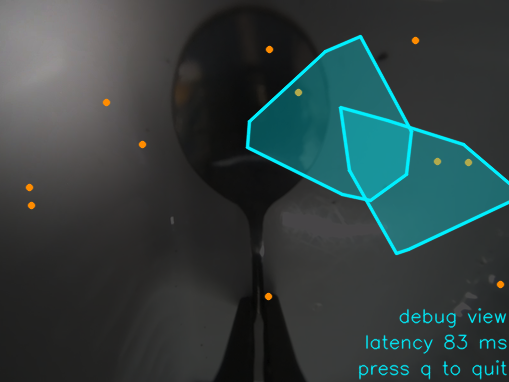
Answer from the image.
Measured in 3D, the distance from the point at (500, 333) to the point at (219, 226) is 13.7 centimeters.
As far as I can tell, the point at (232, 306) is 10.3 centimeters from the camera.
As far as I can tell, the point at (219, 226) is 7.9 centimeters from the camera.
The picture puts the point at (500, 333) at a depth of 10.0 centimeters.
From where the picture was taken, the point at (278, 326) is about 7.5 centimeters away.
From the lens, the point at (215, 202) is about 7.3 centimeters away.
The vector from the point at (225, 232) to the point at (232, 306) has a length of 4.3 centimeters.
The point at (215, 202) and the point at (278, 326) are 4.6 centimeters apart.
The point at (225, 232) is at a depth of 8.1 centimeters.
